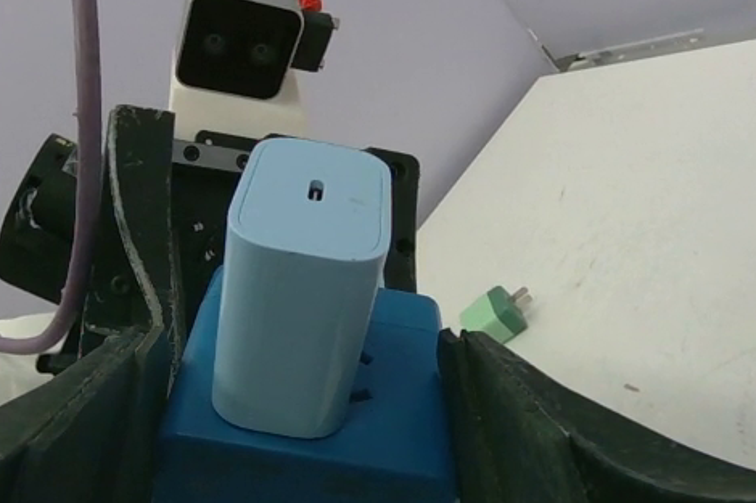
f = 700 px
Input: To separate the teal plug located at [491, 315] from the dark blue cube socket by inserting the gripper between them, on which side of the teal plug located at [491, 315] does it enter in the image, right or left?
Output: left
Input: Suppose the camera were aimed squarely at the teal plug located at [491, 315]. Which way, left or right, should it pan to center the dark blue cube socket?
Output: left
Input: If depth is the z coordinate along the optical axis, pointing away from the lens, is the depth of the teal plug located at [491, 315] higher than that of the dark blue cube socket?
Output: yes
